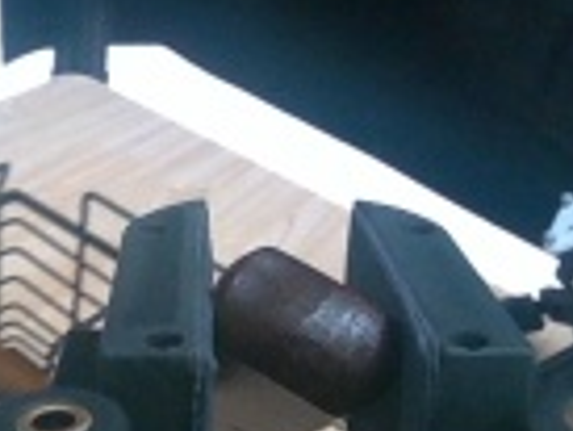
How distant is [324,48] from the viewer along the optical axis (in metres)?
1.596

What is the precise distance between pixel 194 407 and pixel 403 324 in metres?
0.022

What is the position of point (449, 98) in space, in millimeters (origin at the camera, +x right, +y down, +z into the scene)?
(255, -185, 1489)

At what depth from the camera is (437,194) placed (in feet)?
5.124

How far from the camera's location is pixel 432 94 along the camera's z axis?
150.4cm

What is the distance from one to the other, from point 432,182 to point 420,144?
67 mm

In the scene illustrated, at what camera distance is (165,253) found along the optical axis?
0.093 metres

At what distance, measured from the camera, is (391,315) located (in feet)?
0.299

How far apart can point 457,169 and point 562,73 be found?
0.766 ft

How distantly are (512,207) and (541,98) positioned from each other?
18.2 centimetres

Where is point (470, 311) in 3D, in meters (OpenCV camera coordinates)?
(0.016, 0.009, 0.085)

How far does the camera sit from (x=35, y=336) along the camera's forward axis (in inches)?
19.36

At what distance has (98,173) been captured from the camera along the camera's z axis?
641 mm

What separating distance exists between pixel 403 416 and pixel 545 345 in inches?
18.46

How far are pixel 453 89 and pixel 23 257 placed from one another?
1.048 metres

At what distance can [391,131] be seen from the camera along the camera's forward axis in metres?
1.574

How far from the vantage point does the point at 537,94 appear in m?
1.402

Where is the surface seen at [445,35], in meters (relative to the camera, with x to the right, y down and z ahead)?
(0.242, -0.279, 1.457)
